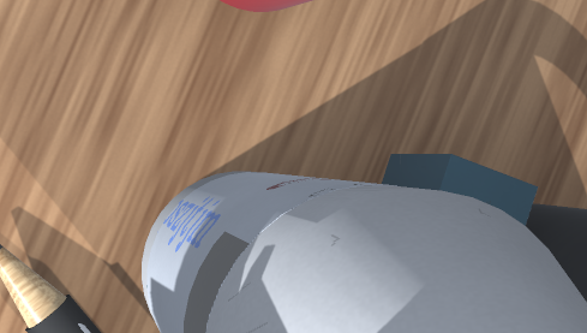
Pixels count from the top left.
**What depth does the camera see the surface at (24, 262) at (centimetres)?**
About 20.2 cm.

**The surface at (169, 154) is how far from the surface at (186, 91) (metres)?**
Approximately 0.017 m.

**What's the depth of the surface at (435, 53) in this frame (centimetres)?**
I'd say 23.3 cm.

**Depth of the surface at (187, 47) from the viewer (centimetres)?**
That's 21.3 cm.

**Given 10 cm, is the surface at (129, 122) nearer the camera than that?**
no

